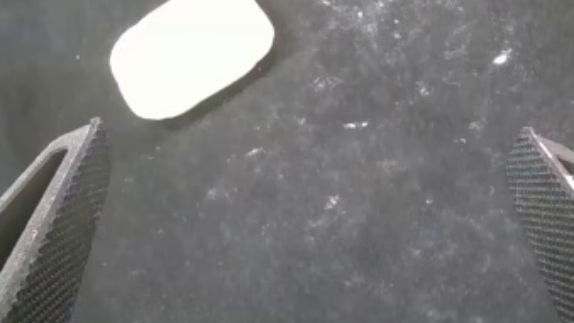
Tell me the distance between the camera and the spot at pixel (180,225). Around 0.263 metres
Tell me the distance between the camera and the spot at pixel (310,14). Around 0.305 metres
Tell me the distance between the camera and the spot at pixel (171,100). Around 0.290 metres
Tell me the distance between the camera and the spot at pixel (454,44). Around 0.270 metres
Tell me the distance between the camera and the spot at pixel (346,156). Around 0.256 metres
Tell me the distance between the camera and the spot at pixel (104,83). Around 0.327 metres
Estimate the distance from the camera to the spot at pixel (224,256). Around 0.249 metres
